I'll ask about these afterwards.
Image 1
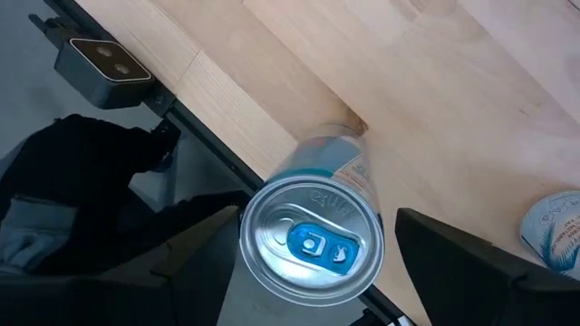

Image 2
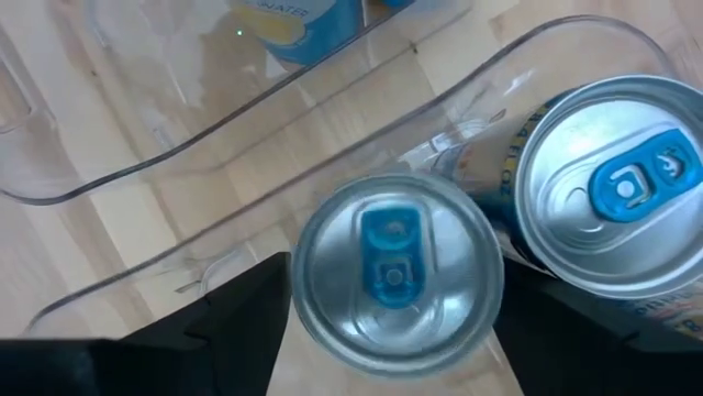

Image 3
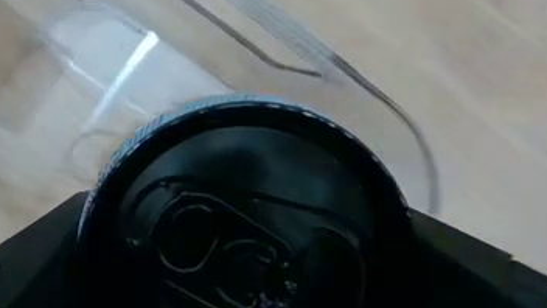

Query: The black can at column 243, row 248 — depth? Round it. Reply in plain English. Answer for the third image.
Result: Roughly 8 cm from the viewpoint.
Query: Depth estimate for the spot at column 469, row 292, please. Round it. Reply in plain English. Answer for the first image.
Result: Depth: 7 cm.
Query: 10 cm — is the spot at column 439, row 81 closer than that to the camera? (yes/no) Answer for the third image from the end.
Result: No
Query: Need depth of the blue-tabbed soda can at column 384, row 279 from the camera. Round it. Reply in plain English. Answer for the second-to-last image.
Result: Approximately 9 cm.
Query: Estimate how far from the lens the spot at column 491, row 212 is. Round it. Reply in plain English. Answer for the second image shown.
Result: Roughly 10 cm.
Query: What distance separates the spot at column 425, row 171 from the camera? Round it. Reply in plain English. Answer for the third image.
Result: The camera is 25 cm from the spot at column 425, row 171.
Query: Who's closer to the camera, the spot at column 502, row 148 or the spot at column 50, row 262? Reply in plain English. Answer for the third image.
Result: Going with the spot at column 50, row 262.
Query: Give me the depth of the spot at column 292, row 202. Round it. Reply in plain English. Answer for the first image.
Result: It's about 10 cm away.
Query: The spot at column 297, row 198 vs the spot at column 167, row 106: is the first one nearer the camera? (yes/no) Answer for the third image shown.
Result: Yes
